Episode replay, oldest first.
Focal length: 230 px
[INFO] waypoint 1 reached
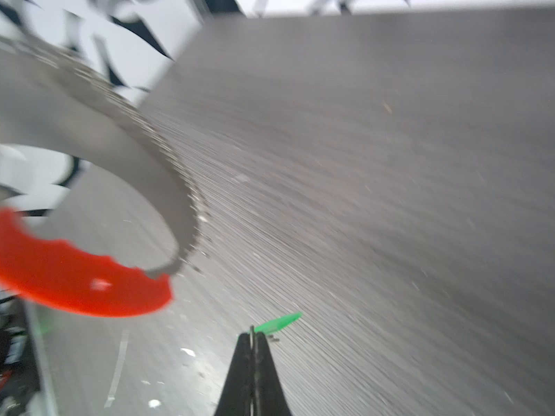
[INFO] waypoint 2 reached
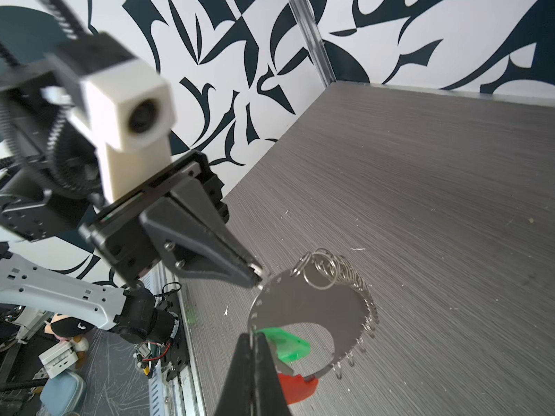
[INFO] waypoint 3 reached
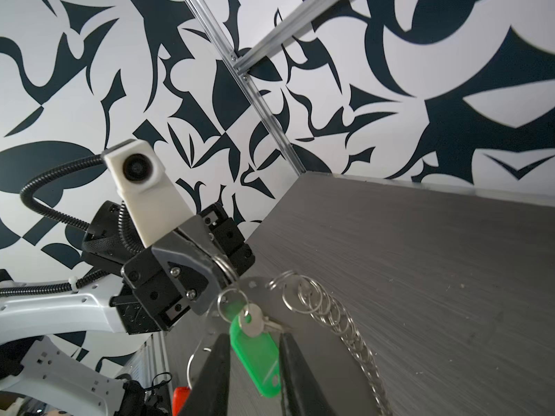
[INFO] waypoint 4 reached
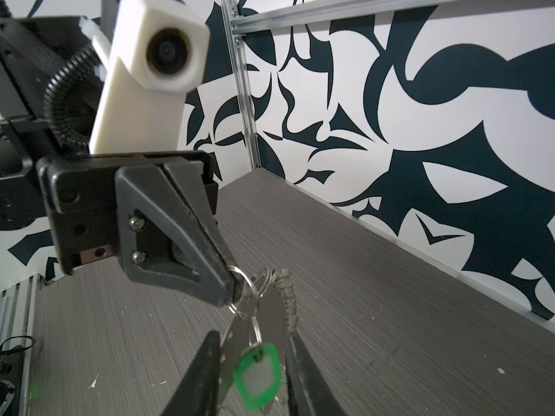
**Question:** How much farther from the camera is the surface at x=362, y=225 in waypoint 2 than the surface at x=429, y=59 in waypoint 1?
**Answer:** 11.8 cm

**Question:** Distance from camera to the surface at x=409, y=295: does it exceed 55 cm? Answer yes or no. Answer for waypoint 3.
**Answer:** No

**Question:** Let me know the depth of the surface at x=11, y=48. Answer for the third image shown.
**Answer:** 47.0 cm

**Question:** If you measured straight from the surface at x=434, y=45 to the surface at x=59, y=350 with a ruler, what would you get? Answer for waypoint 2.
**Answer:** 115.9 cm

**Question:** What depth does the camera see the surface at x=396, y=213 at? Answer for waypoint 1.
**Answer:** 24.8 cm

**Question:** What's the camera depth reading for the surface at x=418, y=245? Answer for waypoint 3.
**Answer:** 46.6 cm

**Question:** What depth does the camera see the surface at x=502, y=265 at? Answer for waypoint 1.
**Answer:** 20.5 cm

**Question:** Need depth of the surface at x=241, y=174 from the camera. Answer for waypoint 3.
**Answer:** 83.4 cm

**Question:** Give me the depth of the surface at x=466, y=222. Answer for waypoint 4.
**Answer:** 45.0 cm

